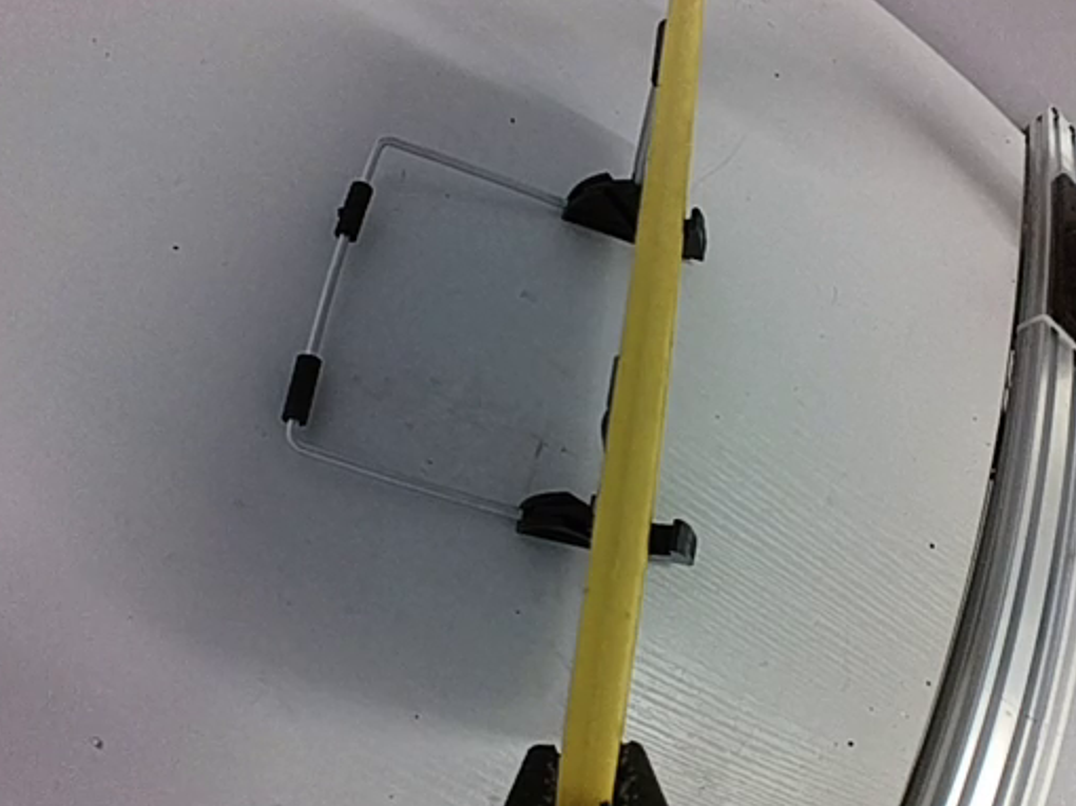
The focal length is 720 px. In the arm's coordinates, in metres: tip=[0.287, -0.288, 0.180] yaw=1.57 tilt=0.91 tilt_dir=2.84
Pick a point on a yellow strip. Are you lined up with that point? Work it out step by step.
Yellow strip: pixel (602, 669)
Where the gripper would land if lowered straight down: (428, 720)
Gap right in the image: about -0.010 m, ignoring height (the point only appears right of the landing spot because of the viewpoint)
Gap up in the image: about 0.013 m
Image right, in the arm's axes = (cos(yaw), sin(yaw)) = (cos(1.57), sin(1.57)) = (0.001, 1.000)
Image up, in the arm's axes = (-sin(yaw), cos(yaw)) = (-1.000, 0.001)
Move = gap right * image right + gap up * image up = -0.010 * (0.001, 1.000) + 0.013 * (-1.000, 0.001) = (-0.013, -0.010) m
Target = tip + move = (0.287, -0.288) + (-0.013, -0.010) = (0.274, -0.298) m
Length of the move = sqrt((-0.013)^2 + (-0.010)^2) = 0.016 m
Lined up (within 0.02 m)? 0.016 < 0.02, so yes
